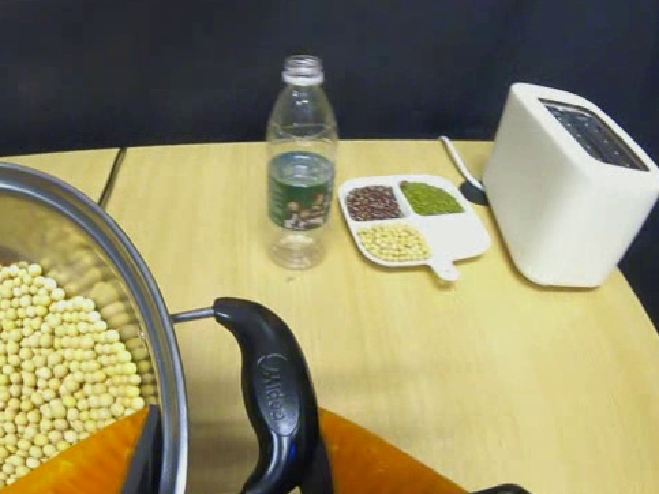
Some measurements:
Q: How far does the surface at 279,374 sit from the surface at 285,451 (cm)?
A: Best guess: 2.8 centimetres.
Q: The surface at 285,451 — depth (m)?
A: Around 0.120 metres.
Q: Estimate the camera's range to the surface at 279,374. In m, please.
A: I'd estimate 0.136 metres.
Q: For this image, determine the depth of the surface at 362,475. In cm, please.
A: Looks like 10.2 centimetres.
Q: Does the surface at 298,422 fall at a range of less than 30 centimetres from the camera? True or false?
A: true
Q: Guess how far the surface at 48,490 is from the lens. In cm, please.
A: The camera is 7.7 centimetres from the surface at 48,490.
